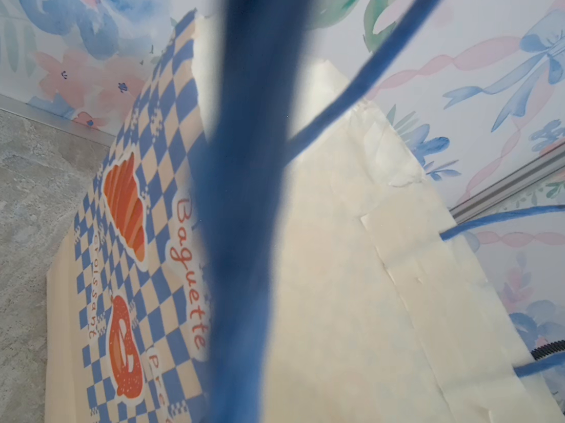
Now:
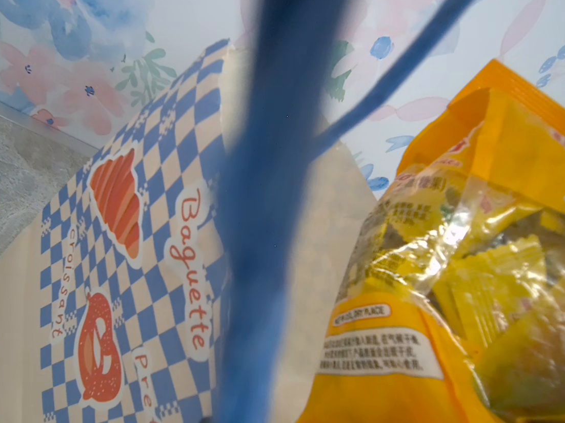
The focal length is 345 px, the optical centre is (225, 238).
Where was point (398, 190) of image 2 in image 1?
moved
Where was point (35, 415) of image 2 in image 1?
[83, 409]
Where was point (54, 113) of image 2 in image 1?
[93, 115]
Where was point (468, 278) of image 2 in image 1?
moved
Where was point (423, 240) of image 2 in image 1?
moved
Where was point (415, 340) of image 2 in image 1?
moved
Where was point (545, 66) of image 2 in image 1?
out of view
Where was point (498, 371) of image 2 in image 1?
moved
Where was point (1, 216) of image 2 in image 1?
[51, 219]
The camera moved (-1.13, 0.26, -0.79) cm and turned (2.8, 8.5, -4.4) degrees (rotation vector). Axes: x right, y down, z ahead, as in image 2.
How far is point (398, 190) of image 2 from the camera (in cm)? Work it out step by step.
Match in image 1: it moved, so can't triangulate
Depth ≈ 12.7 cm
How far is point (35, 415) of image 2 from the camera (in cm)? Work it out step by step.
Match in image 1: (83, 409)
Lens distortion: small, but non-square pixels can throw off triangulation
Depth ≈ 19.9 cm
